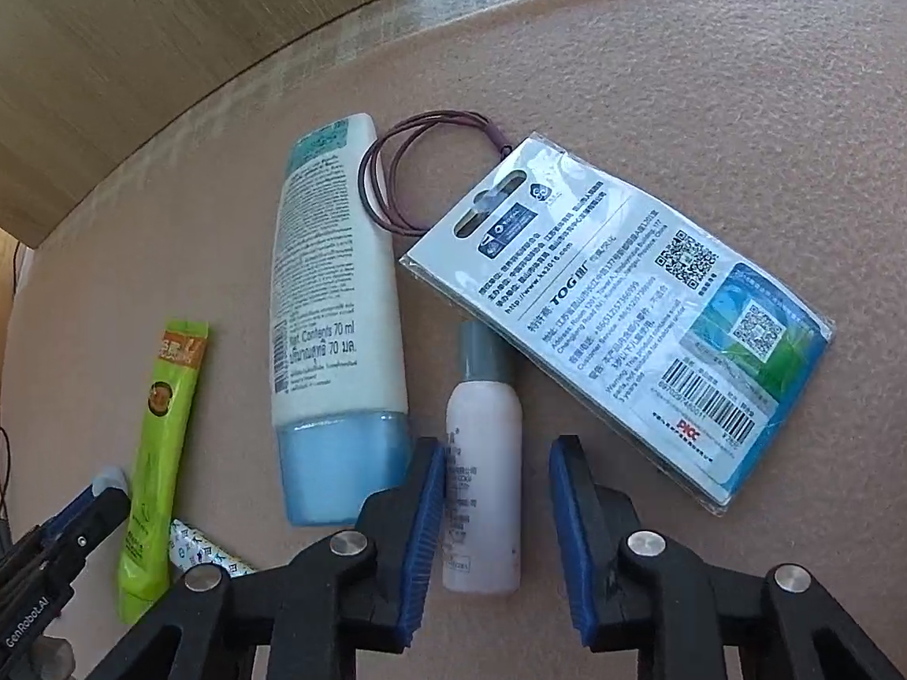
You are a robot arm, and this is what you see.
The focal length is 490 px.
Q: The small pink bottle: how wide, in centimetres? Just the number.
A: 1.9
